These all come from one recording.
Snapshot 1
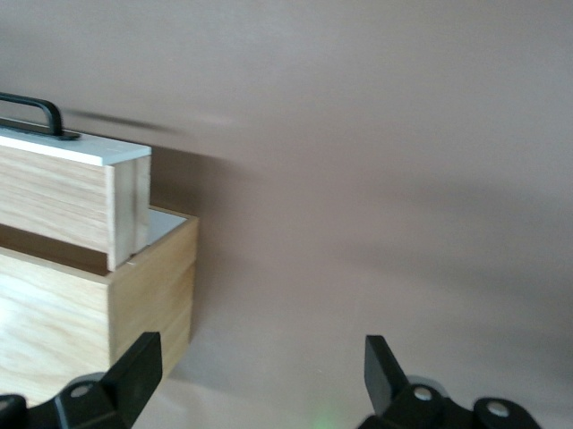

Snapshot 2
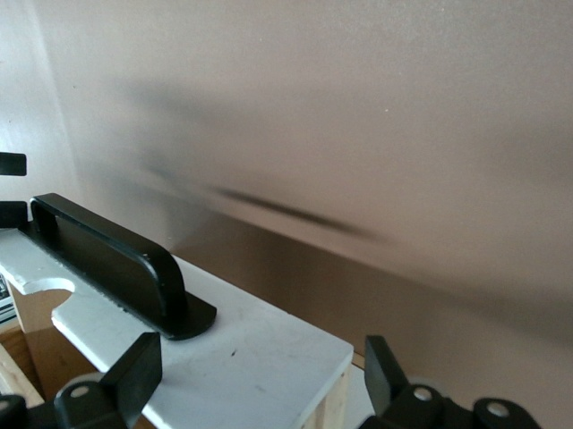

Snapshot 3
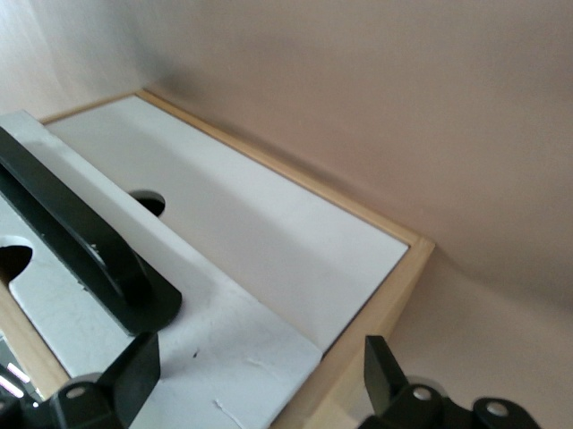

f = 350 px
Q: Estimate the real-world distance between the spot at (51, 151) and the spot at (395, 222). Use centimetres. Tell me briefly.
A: Looks like 24.9 centimetres.
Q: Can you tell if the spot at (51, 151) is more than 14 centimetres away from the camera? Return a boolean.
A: True
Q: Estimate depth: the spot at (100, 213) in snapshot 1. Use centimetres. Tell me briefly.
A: It's roughly 36.7 centimetres from the lens.
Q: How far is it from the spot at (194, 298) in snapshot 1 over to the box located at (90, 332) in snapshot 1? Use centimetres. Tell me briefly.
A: Best guess: 22.2 centimetres.
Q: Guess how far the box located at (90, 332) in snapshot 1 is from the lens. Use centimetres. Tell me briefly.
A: Roughly 36.7 centimetres.
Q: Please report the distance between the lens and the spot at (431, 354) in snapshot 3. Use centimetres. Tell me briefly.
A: 28.2 centimetres, roughly.
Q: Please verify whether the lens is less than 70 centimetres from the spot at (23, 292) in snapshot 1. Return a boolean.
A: True
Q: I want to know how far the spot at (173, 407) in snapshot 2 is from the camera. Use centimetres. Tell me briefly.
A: About 13.2 centimetres from the camera.
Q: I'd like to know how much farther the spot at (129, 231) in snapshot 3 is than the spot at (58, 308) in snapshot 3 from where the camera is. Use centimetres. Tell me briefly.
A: About 3.6 centimetres further away.
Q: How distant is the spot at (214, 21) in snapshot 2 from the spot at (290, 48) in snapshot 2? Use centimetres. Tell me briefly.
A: roughly 8.1 centimetres
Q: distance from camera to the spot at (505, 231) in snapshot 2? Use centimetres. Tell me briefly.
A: It's about 20.3 centimetres away.
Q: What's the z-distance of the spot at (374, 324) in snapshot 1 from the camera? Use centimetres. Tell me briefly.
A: It's roughly 52.7 centimetres from the lens.
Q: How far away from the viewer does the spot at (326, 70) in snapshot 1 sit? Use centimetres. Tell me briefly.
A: It's roughly 42.3 centimetres from the lens.
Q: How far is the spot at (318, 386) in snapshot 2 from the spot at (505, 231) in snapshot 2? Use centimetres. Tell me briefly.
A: roughly 14.5 centimetres
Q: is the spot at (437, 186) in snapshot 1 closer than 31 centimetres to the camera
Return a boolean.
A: False
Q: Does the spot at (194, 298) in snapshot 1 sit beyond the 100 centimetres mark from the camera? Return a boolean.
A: False
